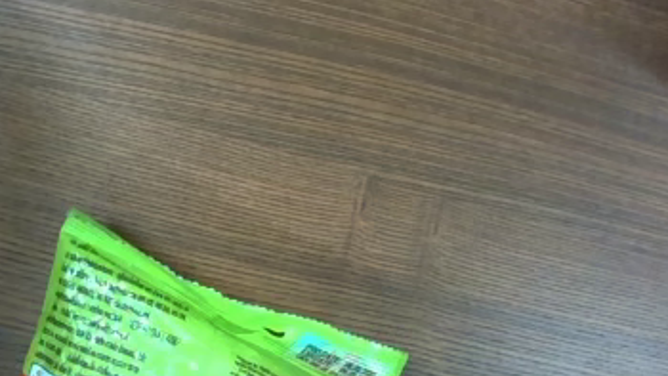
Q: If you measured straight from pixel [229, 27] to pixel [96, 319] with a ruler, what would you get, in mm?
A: approx. 138 mm
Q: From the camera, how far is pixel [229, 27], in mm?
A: approx. 272 mm
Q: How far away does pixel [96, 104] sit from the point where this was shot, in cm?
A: approx. 25.0 cm
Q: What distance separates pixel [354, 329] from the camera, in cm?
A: approx. 27.5 cm
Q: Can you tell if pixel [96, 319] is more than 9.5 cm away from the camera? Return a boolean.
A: true
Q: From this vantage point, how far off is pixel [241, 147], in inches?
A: approx. 10.5 in
